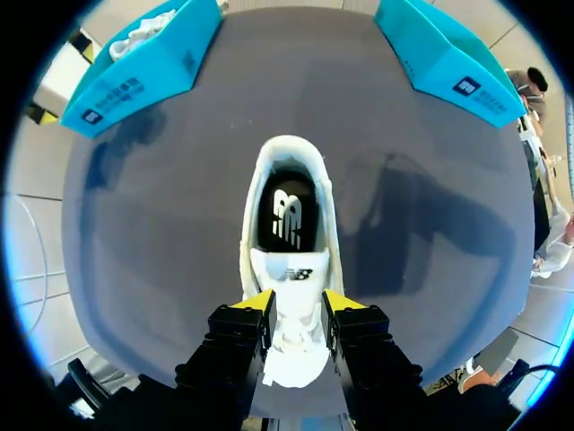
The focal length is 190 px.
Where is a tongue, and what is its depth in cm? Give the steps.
Position in the image: (296, 276)
Edges: (259, 283), (325, 283)
Size in the image = 325 - 259 = 66 px
True size ≈ 4.8 cm
Depth = focal length * true size / size in the image = 190 * 4.8 / 66 = 13.8 cm
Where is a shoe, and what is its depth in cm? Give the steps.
Position in the image: (290, 256)
Edges: (239, 267), (339, 255)
Size in the image = sqrt((339 - 239)^2 + (267 - 255)^2) = 101 px
True size ≈ 7.6 cm
Depth = focal length * true size / size in the image = 190 * 7.6 / 101 = 14.3 cm
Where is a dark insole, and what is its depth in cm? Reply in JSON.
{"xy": [288, 220], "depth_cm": 19.3}
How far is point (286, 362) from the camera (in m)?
0.14
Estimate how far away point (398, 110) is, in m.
0.24
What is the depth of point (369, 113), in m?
0.24
